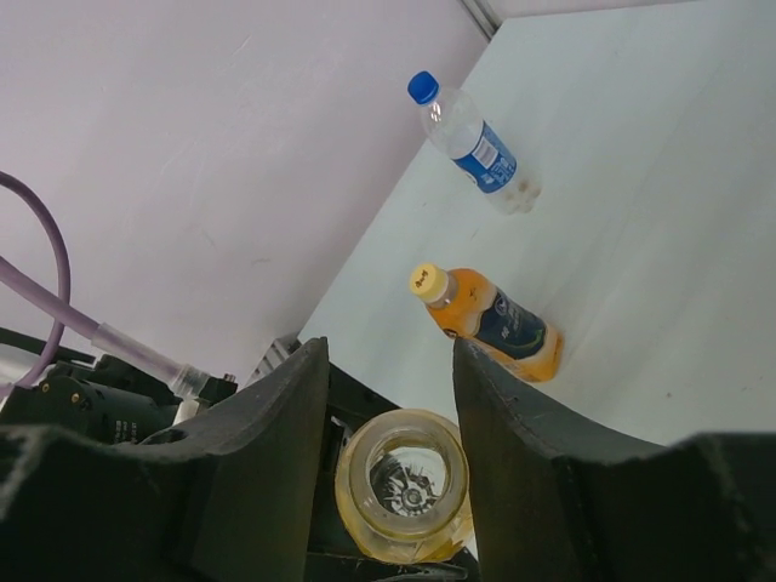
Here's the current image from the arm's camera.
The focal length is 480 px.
1. Determine the vector, in mm, from the camera's origin to the shorter orange bottle, with components along x right, y down, z forward.
64, 11, 409
